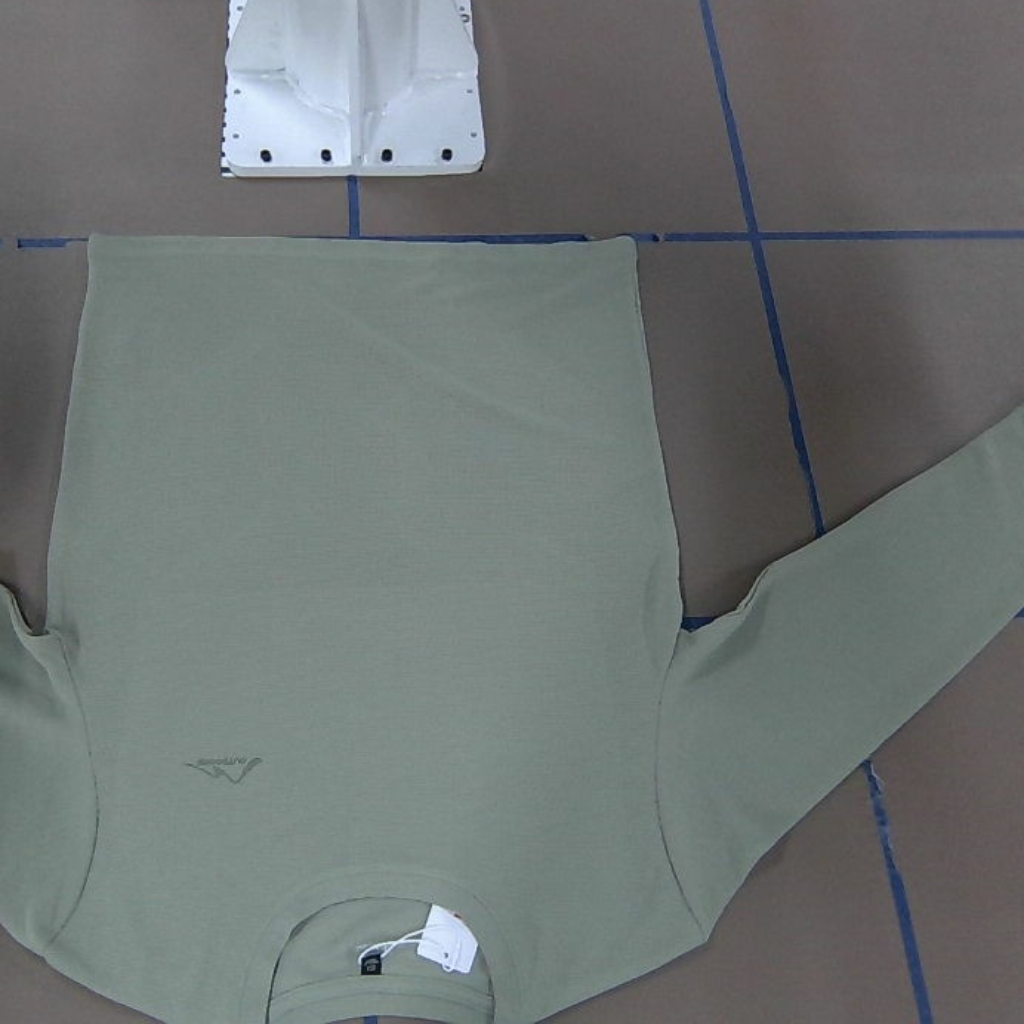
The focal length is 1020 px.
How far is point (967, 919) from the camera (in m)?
0.759
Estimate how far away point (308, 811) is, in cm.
77.2
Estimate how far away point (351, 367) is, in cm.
93.4
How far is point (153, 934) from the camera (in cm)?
72.9
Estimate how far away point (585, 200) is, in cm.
103.0
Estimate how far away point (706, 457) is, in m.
0.918
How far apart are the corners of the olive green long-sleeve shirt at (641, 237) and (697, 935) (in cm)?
62.9
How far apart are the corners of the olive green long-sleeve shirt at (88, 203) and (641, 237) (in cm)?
54.4
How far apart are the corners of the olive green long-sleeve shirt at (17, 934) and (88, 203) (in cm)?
66.3
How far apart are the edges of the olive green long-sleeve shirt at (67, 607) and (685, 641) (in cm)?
50.1
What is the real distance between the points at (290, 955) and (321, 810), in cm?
10.2
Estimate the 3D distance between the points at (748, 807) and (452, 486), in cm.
35.0
